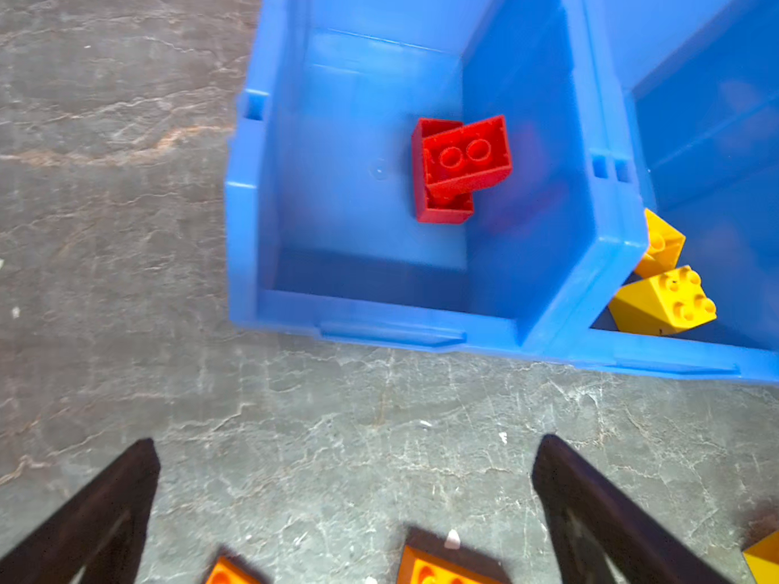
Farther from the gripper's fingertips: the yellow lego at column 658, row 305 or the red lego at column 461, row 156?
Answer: yellow lego
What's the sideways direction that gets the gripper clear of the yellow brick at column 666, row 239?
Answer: left
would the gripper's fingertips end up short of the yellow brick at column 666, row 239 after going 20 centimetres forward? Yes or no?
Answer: no
